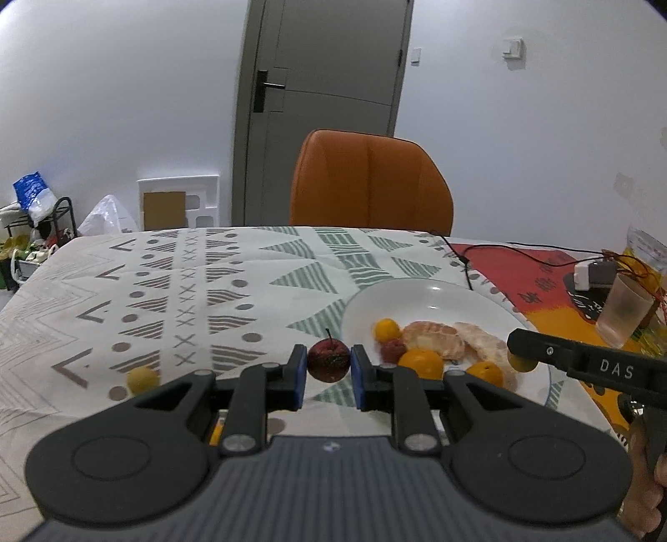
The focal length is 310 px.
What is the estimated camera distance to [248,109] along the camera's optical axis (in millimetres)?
1379

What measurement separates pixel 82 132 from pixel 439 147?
1.855m

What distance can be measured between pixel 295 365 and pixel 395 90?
1.827 meters

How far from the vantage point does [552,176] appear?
74.2 centimetres

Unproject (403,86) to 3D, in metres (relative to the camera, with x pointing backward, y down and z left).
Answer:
(-1.491, -1.098, -0.412)

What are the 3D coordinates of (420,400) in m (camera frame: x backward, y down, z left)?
(-0.079, 0.034, -0.025)

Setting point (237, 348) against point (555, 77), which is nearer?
point (237, 348)

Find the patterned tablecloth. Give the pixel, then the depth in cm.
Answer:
(175, 292), 32.0 cm

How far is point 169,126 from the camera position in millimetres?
1298

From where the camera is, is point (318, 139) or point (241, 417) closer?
point (241, 417)

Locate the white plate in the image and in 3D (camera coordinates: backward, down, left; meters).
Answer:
(437, 294), at (-0.332, 0.017, -0.119)

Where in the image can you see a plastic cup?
[623,310]

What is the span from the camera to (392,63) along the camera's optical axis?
1.422 meters

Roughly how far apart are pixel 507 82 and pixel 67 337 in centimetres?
132.8

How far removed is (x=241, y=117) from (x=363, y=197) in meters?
1.006

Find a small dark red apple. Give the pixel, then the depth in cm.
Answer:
(328, 359), 13.7 cm

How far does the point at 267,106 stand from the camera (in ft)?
4.580

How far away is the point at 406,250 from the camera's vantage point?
19.08 inches

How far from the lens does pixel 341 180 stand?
29.27 inches

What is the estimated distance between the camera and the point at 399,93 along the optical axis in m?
1.525
